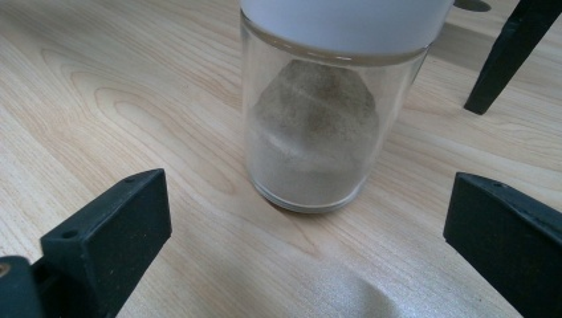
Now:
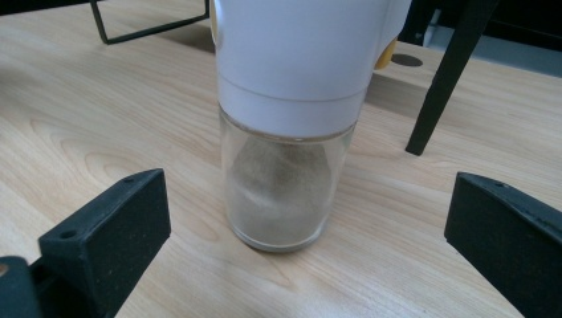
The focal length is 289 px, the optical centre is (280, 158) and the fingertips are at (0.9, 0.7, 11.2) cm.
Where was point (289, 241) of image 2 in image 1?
[318, 201]
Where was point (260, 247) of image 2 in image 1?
[283, 205]
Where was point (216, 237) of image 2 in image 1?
[233, 190]
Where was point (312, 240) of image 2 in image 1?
[345, 202]
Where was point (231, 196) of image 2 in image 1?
[252, 141]
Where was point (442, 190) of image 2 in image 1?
[507, 156]
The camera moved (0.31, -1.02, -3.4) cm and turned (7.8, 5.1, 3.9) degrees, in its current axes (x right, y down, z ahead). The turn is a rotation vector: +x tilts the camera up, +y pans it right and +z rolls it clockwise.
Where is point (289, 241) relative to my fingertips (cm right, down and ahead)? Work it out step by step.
Match in image 1: (318, 201)
Lens distortion: small
Corrected for the turn = (318, 201) rotated by (-7.8, -5.1, -3.9) degrees = (297, 240)
Disparity in x = 297 - 289 = 8 px, too small to triangulate
Estimated depth ≈ 18.0 cm
Right of the camera = (x - centre x) * depth / focal length = (289 - 280) * 18.0 / 289 = 0.6 cm
Down from the camera = (y - centre y) * depth / focal length = (241 - 158) * 18.0 / 289 = 5.2 cm
From the fingertips = (right, down, depth) - fingertips = (0.6, 5.2, 18.0) - (0.9, 0.7, 11.2) = (-0.3, 4.5, 6.8) cm
Between the fingers? no
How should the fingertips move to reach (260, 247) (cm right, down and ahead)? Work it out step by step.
Match in image 1: (283, 205)
Lens distortion: small
Corrected for the turn = (283, 205) rotated by (-7.8, -5.1, -3.9) degrees = (262, 247)
Disparity in x = 262 - 260 = 2 px, too small to triangulate
Estimated depth ≈ 18.4 cm
Right of the camera = (x - centre x) * depth / focal length = (260 - 280) * 18.4 / 289 = -1.3 cm
Down from the camera = (y - centre y) * depth / focal length = (247 - 158) * 18.4 / 289 = 5.7 cm
From the fingertips = (right, down, depth) - fingertips = (-1.3, 5.7, 18.4) - (0.9, 0.7, 11.2) = (-2.2, 5.0, 7.2) cm
Between the fingers? no
